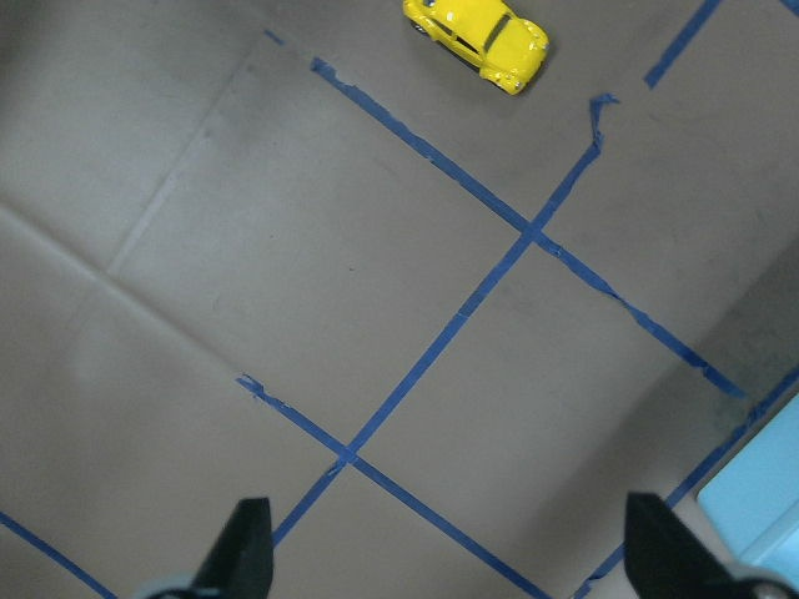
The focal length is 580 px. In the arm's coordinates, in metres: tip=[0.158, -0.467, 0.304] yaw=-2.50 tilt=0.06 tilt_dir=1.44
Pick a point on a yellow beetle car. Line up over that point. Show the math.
Yellow beetle car: pixel (506, 46)
Where the gripper would land: (434, 320)
Offset right in the image: about 0.051 m
Offset up in the image: about 0.199 m
Image right, in the arm's axes = (cos(yaw), sin(yaw)) = (cos(-2.50), sin(-2.50)) = (-0.801, -0.598)
Image up, in the arm's axes = (-sin(yaw), cos(yaw)) = (0.598, -0.801)
Move = offset right * image right + offset up * image up = 0.051 * (-0.801, -0.598) + 0.199 * (0.598, -0.801) = (0.078, -0.190) m
New position = tip + move = (0.158, -0.467) + (0.078, -0.190) = (0.236, -0.657) m
Distance to move = sqrt(0.078^2 + (-0.190)^2) = 0.205 m
Lined up already (within 0.02 m)? 0.205 >= 0.02, so no
